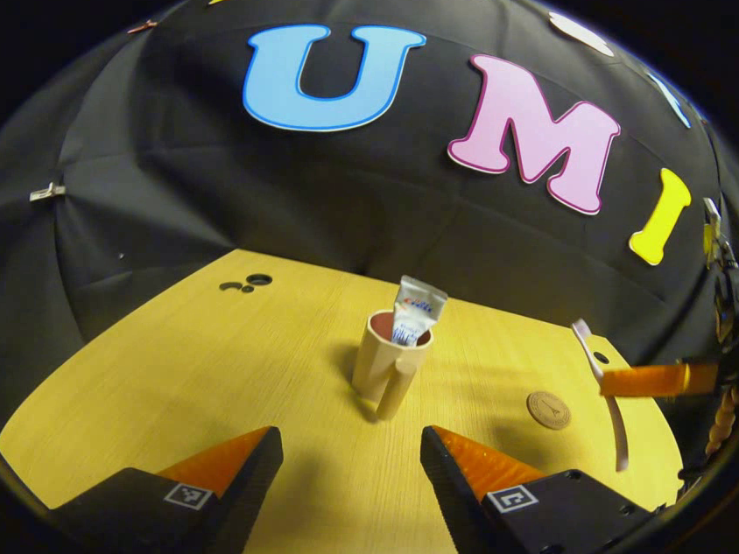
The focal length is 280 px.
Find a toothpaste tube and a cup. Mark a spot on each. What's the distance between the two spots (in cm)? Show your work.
Toothpaste tube: pixel (420, 300), depth ≈ 26.1 cm
Cup: pixel (385, 390), depth ≈ 25.0 cm
Offset across the image ≈ 10.2 cm
Depth offset = 26.1 - 25.0 = 1.1 cm
Total distance = √(offset across the image² + depth offset²) = √(10.2² + 1.1²) = 10.3 cm
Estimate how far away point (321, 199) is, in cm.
50.7
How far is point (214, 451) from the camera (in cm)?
10.3
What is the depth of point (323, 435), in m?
0.254
